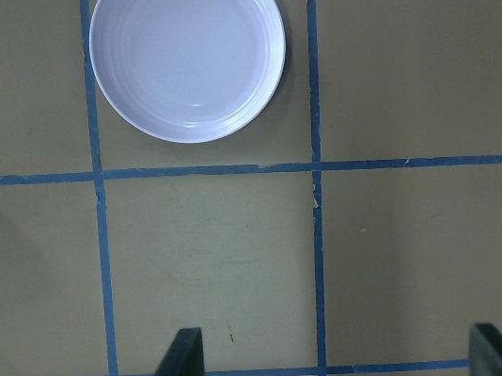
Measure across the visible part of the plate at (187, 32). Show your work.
Real size ≈ 20.0 cm
Opposite edges: (90, 47), (284, 47)
Apparent size = 284 - 90 = 194 px
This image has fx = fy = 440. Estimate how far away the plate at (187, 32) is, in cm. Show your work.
Distance from the camera = focal length · real size / apparent size = 440 · 20.0 / 194 = 45.4 cm
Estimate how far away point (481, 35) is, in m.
0.478
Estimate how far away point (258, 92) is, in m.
0.465
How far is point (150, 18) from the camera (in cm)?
46.6
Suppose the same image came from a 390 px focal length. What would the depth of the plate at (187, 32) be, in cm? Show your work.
Distance from the camera = focal length · real size / apparent size = 390 · 20.0 / 194 = 40.2 cm
